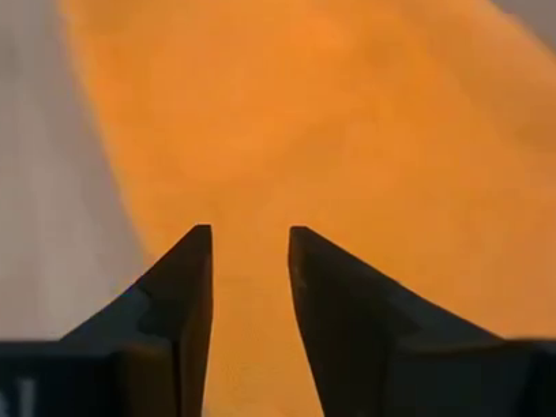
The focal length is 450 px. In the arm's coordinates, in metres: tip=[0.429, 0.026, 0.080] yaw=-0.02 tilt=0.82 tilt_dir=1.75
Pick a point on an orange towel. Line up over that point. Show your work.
Orange towel: at (323, 94)
Where the gripper would land: (288, 301)
Gap right in the image ≈ 0.023 m
Gap up in the image ≈ 0.094 m
Image right, in the arm's axes = (cos(yaw), sin(yaw)) = (cos(-0.02), sin(-0.02)) = (1.000, -0.020)
Image up, in the arm's axes = (-sin(yaw), cos(yaw)) = (0.020, 1.000)
Move = gap right · image right + gap up · image up = 0.023 · (1.000, -0.020) + 0.094 · (0.020, 1.000) = (0.025, 0.094) m
Goal = tip + move = (0.429, 0.026) + (0.025, 0.094) = (0.454, 0.120) m
Distance to move = √(0.025² + 0.094²) = 0.097 m
Lined up already (within 0.02 m)? 0.097 ≥ 0.02, so no
